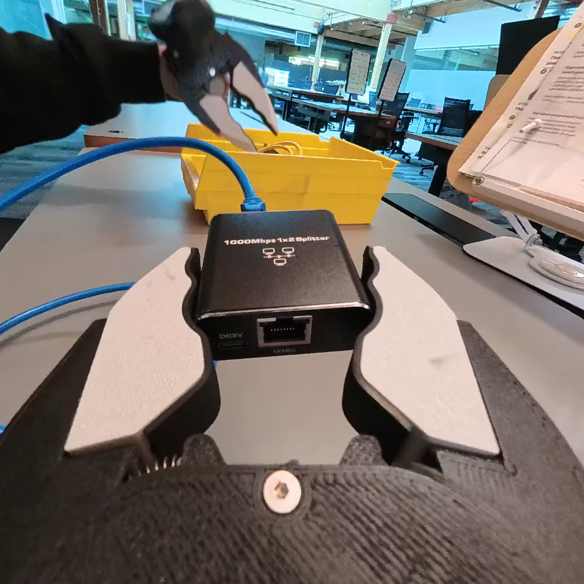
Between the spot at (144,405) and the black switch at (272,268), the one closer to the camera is the spot at (144,405).
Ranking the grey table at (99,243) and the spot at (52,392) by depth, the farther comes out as the grey table at (99,243).
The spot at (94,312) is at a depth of 10.0 inches.
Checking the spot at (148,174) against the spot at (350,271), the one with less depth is the spot at (350,271).
